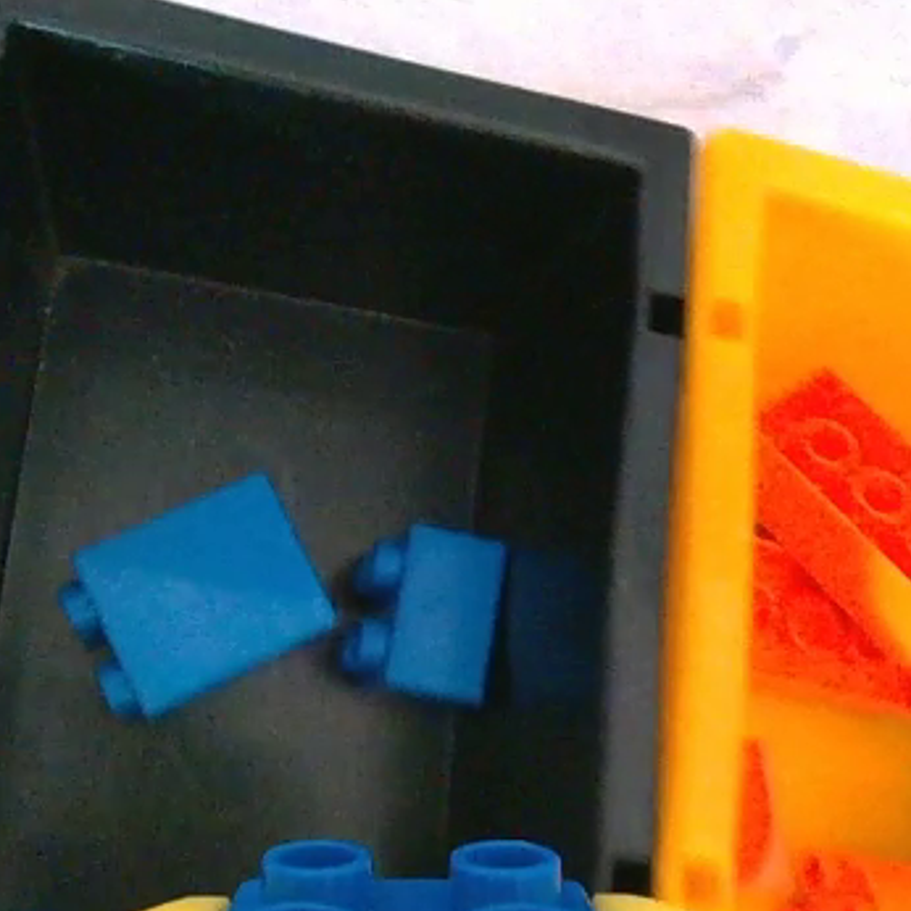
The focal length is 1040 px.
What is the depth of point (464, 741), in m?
0.221
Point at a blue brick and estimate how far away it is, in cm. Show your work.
Position in the image: (435, 577)
Endpoints: (408, 694), (437, 531)
Size in the image = sqrt((437 - 408)**2 + (694 - 531)**2) = 166 px
Actual size ~ 3.2 cm
Depth = focal length * actual size / size in the image = 1040 * 3.2 / 166 = 20.0 cm
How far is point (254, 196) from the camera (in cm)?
19.1
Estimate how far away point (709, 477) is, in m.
0.162
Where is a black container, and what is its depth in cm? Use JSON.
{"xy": [201, 251], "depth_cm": 21.5}
